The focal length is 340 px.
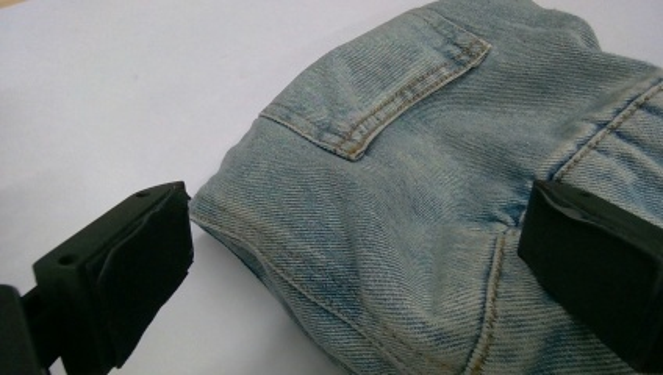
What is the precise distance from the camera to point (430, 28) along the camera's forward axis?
16.0 cm

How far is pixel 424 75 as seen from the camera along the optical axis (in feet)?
0.501

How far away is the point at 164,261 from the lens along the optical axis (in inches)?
3.14

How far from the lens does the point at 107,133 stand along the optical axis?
0.183 meters

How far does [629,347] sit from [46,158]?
237 mm

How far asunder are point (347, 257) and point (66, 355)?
0.212 feet

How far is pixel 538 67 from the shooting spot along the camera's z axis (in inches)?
5.33

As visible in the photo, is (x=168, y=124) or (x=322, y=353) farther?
(x=168, y=124)

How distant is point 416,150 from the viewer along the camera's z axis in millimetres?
136

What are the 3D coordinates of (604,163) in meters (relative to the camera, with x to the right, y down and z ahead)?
(0.088, -0.008, 0.109)

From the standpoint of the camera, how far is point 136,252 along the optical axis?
0.230ft

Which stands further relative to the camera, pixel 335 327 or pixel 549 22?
pixel 549 22

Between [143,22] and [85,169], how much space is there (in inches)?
4.57

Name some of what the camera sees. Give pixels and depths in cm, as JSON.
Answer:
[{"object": "denim", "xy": [407, 178], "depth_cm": 12.2}]

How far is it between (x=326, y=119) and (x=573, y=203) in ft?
0.289

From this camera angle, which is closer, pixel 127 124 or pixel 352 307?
pixel 352 307

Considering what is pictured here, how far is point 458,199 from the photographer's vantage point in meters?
0.122

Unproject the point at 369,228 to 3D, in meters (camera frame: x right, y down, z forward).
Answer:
(0.011, 0.012, 0.098)
